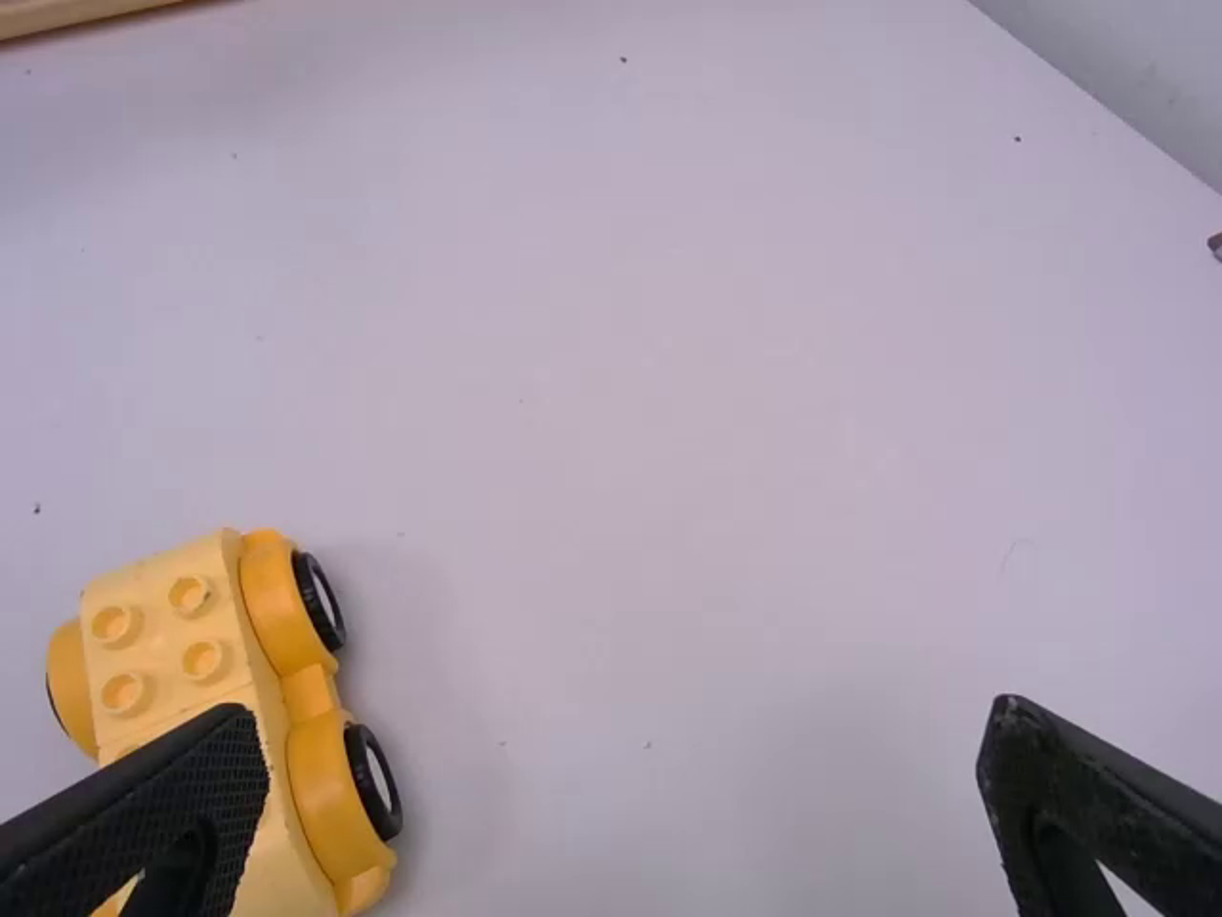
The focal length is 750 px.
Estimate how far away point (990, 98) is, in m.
0.331
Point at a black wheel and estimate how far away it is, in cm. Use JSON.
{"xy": [367, 759], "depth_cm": 16.4}
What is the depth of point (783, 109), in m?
0.321
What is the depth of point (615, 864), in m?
0.176
